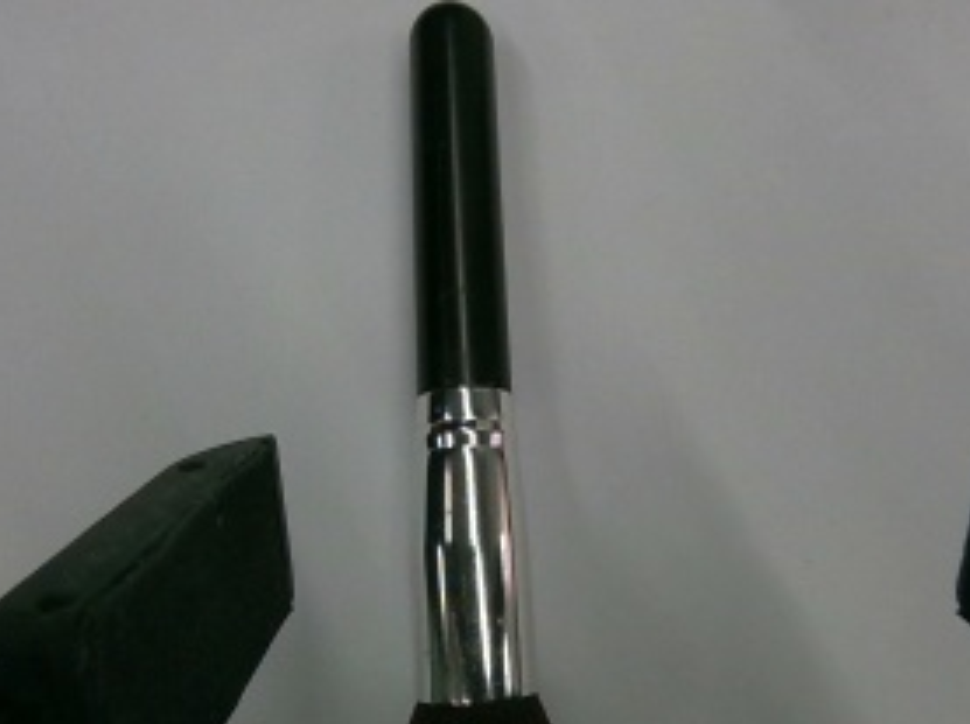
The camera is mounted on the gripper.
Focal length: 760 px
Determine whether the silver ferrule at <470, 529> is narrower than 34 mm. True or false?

true

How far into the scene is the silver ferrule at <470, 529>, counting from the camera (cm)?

12.5 cm

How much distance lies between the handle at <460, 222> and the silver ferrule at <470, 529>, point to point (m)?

0.055 m

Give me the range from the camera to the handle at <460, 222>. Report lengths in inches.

5.4 in

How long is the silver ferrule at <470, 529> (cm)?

5.1 cm

